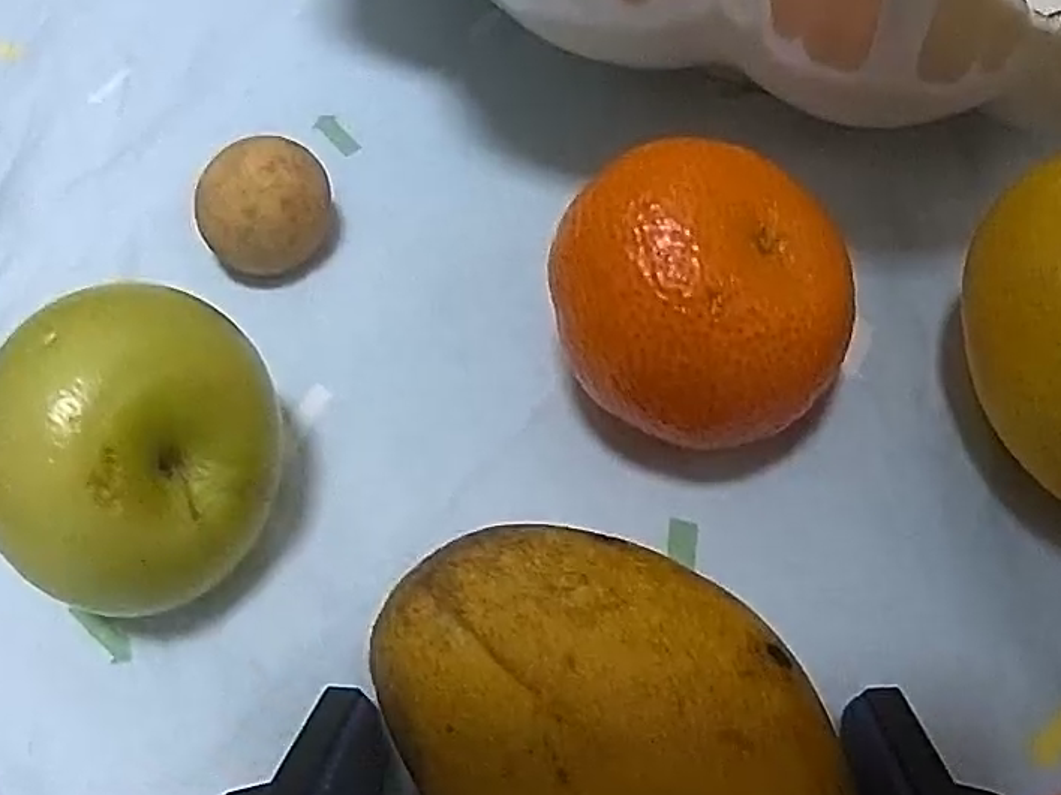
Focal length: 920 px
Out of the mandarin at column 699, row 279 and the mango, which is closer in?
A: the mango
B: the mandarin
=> A
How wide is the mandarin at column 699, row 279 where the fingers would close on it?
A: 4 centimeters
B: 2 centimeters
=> A
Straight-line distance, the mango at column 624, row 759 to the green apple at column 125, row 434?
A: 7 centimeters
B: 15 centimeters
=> A
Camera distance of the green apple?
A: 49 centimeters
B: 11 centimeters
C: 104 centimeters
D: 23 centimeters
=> B
